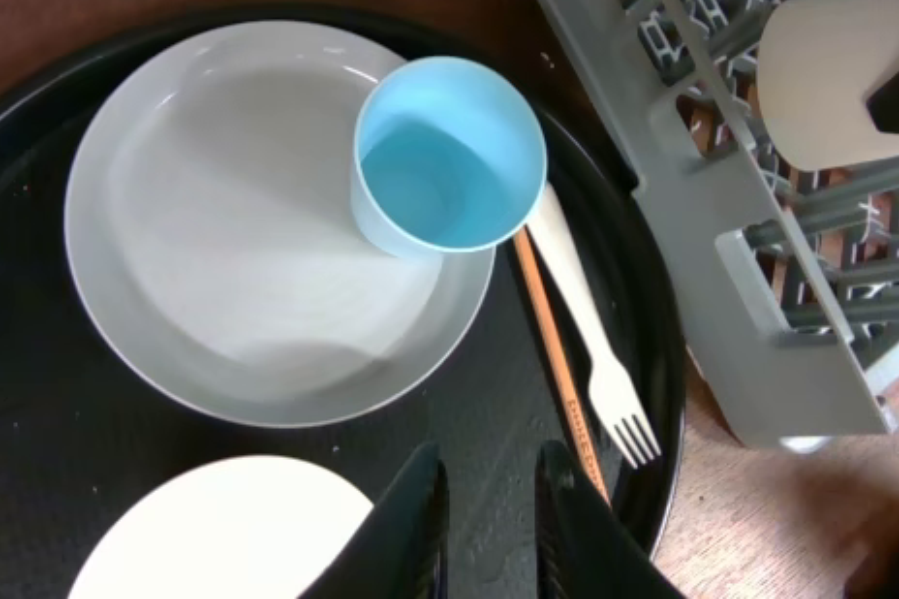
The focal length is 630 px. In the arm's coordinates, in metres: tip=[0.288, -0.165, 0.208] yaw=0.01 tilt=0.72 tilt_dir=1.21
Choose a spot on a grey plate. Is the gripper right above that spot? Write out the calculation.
Grey plate: pixel (225, 231)
Going straight down, the gripper lands at: (357, 409)
Error right in the image ≈ -0.063 m
Error up in the image ≈ 0.080 m
Image right, in the arm's axes = (cos(yaw), sin(yaw)) = (cos(0.01), sin(0.01)) = (1.000, 0.010)
Image up, in the arm's axes = (-sin(yaw), cos(yaw)) = (-0.010, 1.000)
Move = error right · image right + error up · image up = -0.063 · (1.000, 0.010) + 0.080 · (-0.010, 1.000) = (-0.064, 0.079) m
Goal = tip + move = (0.288, -0.165) + (-0.064, 0.079) = (0.224, -0.086) m
Distance to move = √((-0.064)² + 0.079²) = 0.102 m
Lined up (within 0.02 m)? 0.102 ≥ 0.02, so no
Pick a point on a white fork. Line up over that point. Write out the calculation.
White fork: pixel (607, 375)
Going straight down, the gripper lands at: (357, 409)
Error right in the image ≈ 0.130 m
Error up in the image ≈ 0.017 m
Image right, in the arm's axes = (cos(yaw), sin(yaw)) = (cos(0.01), sin(0.01)) = (1.000, 0.010)
Image up, in the arm's axes = (-sin(yaw), cos(yaw)) = (-0.010, 1.000)
Move = error right · image right + error up · image up = 0.130 · (1.000, 0.010) + 0.017 · (-0.010, 1.000) = (0.130, 0.018) m
Goal = tip + move = (0.288, -0.165) + (0.130, 0.018) = (0.418, -0.147) m
Distance to move = √(0.130² + 0.018²) = 0.131 m
Lined up to begin with (within 0.02 m)? 0.131 ≥ 0.02, so no
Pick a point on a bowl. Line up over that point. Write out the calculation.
Bowl: pixel (225, 541)
Going straight down, the gripper lands at: (357, 409)
Error right in the image ≈ -0.051 m
Error up in the image ≈ -0.052 m
Image right, in the arm's axes = (cos(yaw), sin(yaw)) = (cos(0.01), sin(0.01)) = (1.000, 0.010)
Image up, in the arm's axes = (-sin(yaw), cos(yaw)) = (-0.010, 1.000)
Move = error right · image right + error up · image up = -0.051 · (1.000, 0.010) + (-0.052) · (-0.010, 1.000) = (-0.050, -0.053) m
Goal = tip + move = (0.288, -0.165) + (-0.050, -0.053) = (0.238, -0.218) m
Distance to move = √((-0.050)² + (-0.053)²) = 0.073 m
Lined up to begin with (within 0.02 m)? 0.073 ≥ 0.02, so no
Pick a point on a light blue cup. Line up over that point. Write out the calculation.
Light blue cup: pixel (446, 154)
Going straight down, the gripper lands at: (357, 409)
Error right in the image ≈ 0.036 m
Error up in the image ≈ 0.123 m
Image right, in the arm's axes = (cos(yaw), sin(yaw)) = (cos(0.01), sin(0.01)) = (1.000, 0.010)
Image up, in the arm's axes = (-sin(yaw), cos(yaw)) = (-0.010, 1.000)
Move = error right · image right + error up · image up = 0.036 · (1.000, 0.010) + 0.123 · (-0.010, 1.000) = (0.035, 0.123) m
Goal = tip + move = (0.288, -0.165) + (0.035, 0.123) = (0.323, -0.042) m
Distance to move = √(0.035² + 0.123²) = 0.128 m
Lined up to begin with (within 0.02 m)? 0.128 ≥ 0.02, so no
